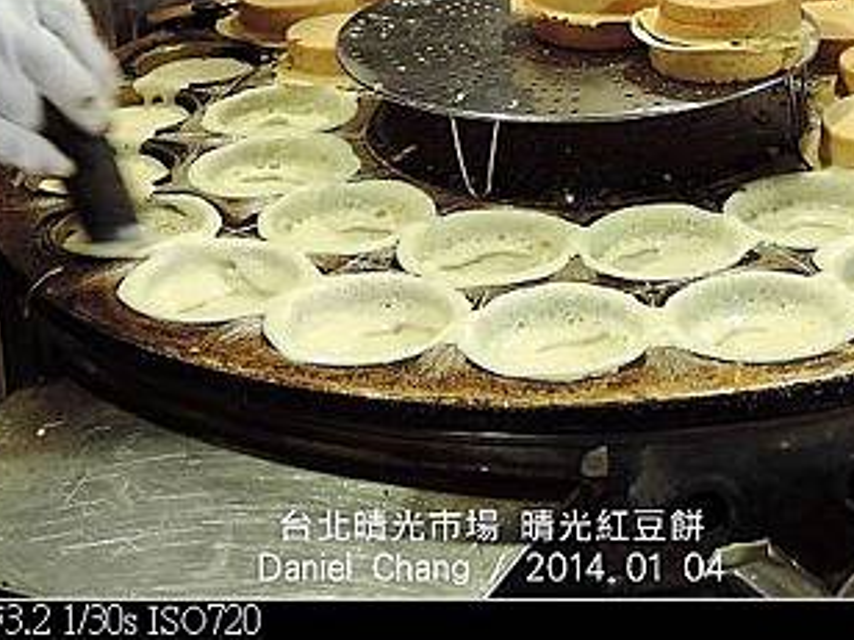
Depth estimate for the round metal lid located at (506, 62), please.
I'd estimate 1.42 meters.

How far is the round cast iron griddle located at (547, 403) to the round metal lid located at (506, 62)?
It's about 0.25 meters.

